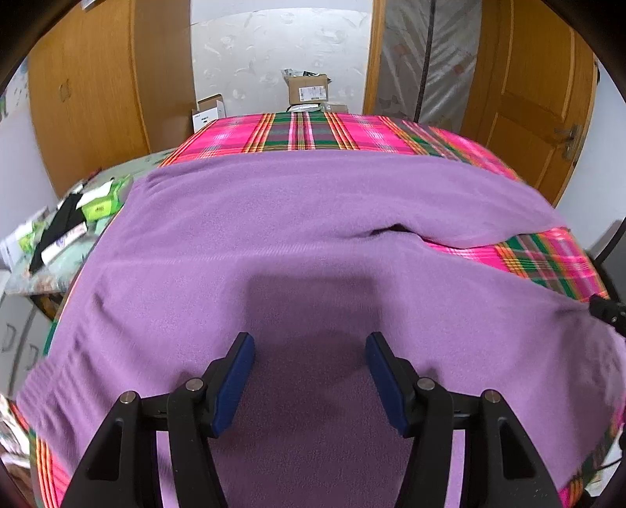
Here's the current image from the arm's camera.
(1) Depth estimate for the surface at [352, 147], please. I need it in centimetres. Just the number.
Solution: 31.8
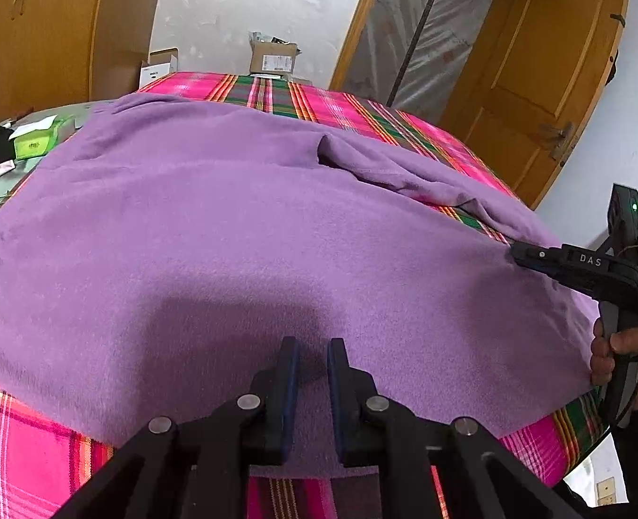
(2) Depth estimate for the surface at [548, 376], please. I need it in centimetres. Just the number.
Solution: 15.3
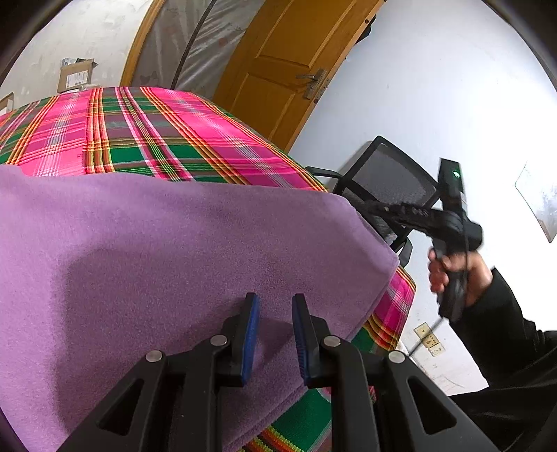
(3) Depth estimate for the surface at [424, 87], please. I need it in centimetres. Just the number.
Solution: 66.2
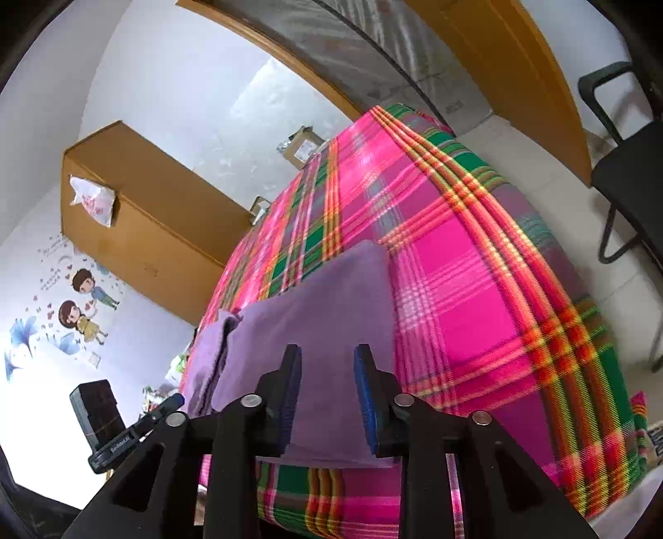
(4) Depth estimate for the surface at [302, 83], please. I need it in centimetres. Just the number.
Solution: 106.7
